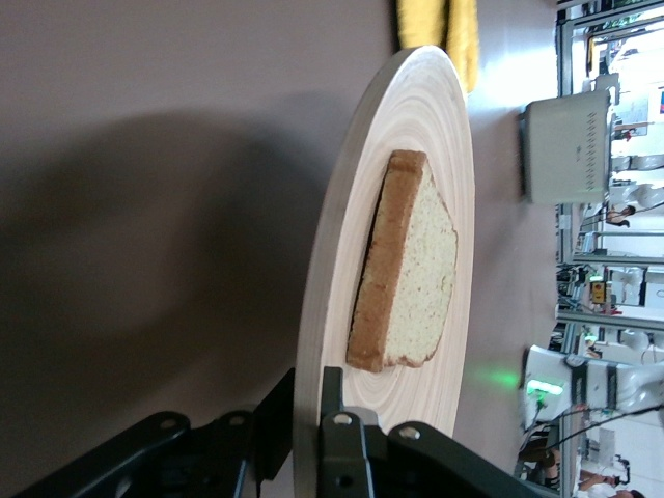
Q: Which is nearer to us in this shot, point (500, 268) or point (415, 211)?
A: Point (415, 211)
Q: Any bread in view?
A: Yes
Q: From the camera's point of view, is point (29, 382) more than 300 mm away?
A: No
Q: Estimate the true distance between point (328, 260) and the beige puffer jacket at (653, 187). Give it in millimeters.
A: No beige puffer jacket visible
